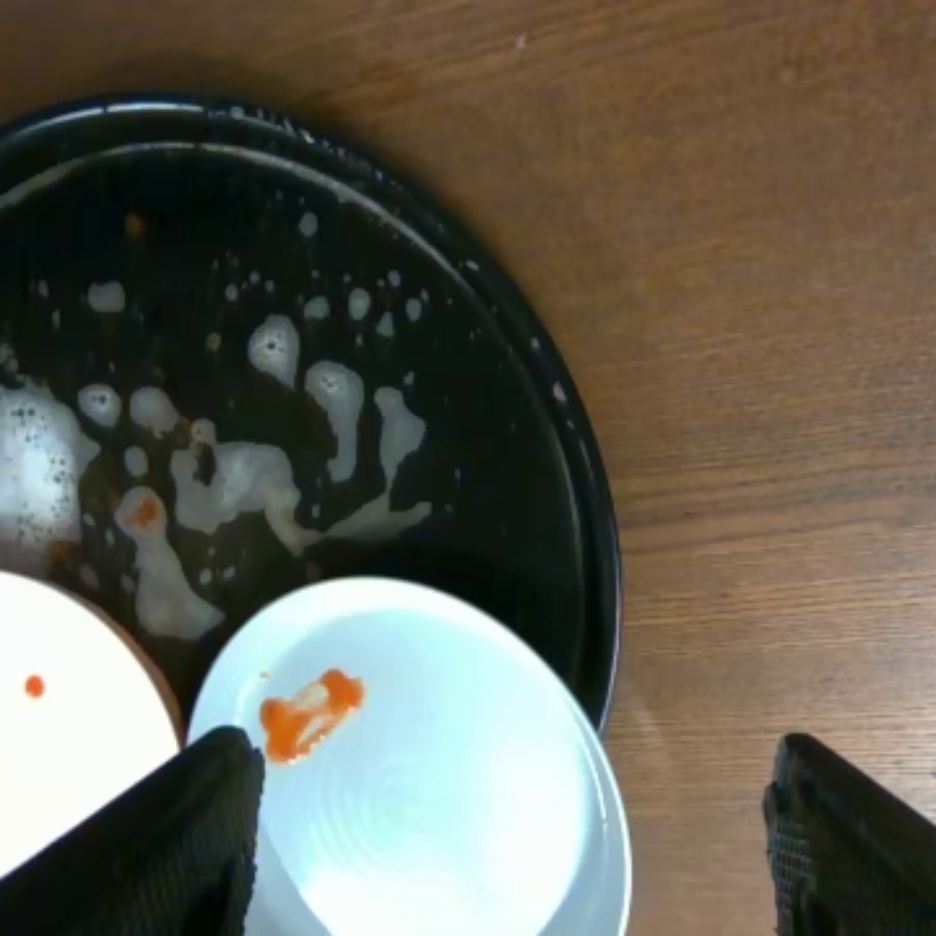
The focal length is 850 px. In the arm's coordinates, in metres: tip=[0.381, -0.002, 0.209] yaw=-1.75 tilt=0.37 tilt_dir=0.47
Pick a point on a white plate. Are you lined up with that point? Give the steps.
White plate: at (443, 820)
Spot straight below the gripper: (647, 481)
Gap right in the picture ≈ -0.075 m
Gap up in the picture ≈ -0.137 m
Picture right, in the arm's axes = (cos(yaw), sin(yaw)) = (cos(-1.75), sin(-1.75)) = (-0.178, -0.984)
Picture up, in the arm's axes = (-sin(yaw), cos(yaw)) = (0.984, -0.178)
Move = gap right × picture right + gap up × picture up = -0.075 × (-0.178, -0.984) + (-0.137) × (0.984, -0.178) = (-0.121, 0.098) m
Goal = tip + move = (0.381, -0.002) + (-0.121, 0.098) = (0.260, 0.096) m
Length of the move = √((-0.121)² + 0.098²) = 0.156 m
Lined up (within 0.02 m)? 0.156 ≥ 0.02, so no
